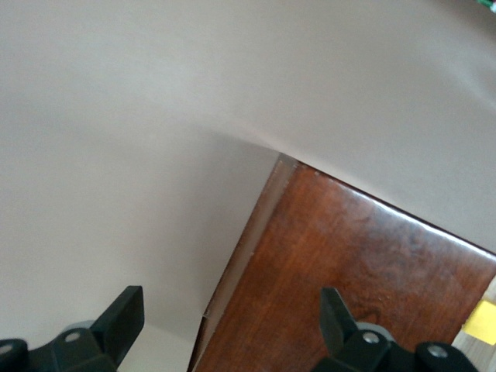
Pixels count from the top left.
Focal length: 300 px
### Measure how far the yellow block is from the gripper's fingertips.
about 392 mm

